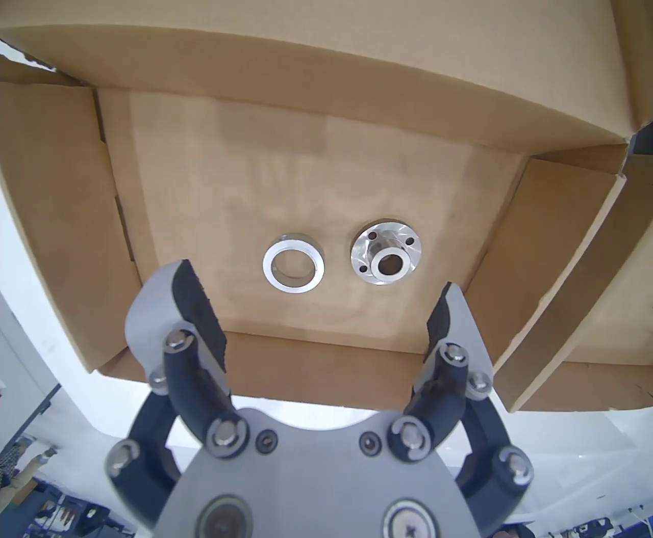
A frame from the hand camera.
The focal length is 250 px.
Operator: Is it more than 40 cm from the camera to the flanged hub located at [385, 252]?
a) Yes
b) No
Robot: b
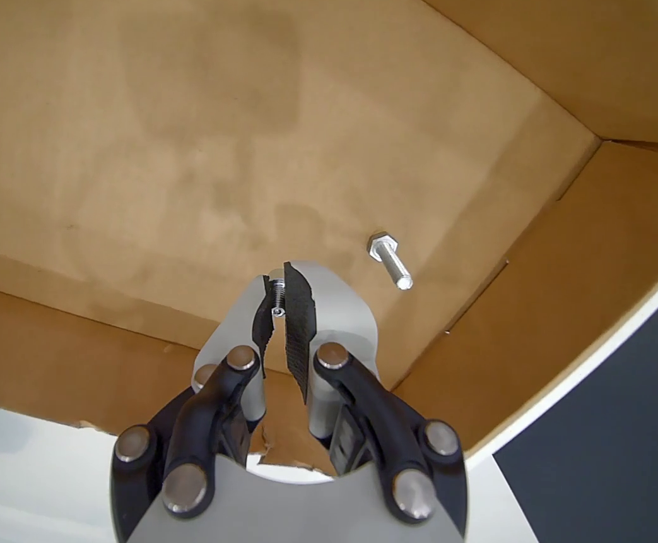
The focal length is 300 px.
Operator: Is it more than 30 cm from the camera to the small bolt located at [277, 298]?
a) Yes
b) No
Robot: b
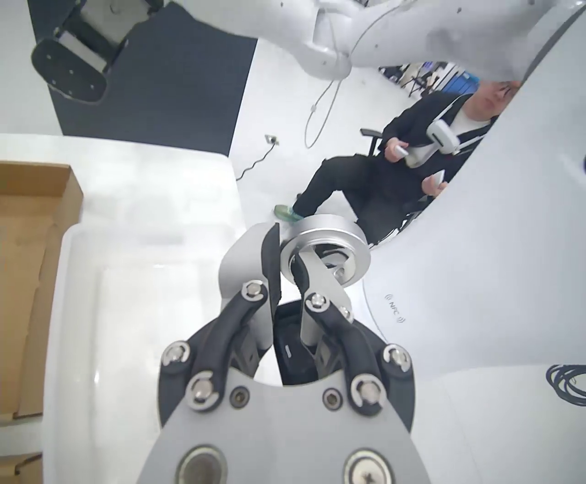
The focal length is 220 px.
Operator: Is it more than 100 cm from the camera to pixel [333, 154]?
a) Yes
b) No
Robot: a
